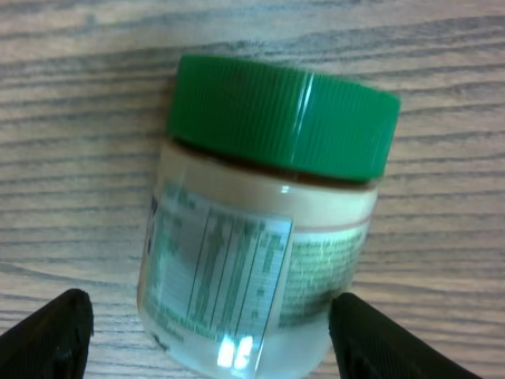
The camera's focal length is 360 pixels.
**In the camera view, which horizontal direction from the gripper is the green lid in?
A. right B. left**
A

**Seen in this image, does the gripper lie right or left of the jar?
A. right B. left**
B

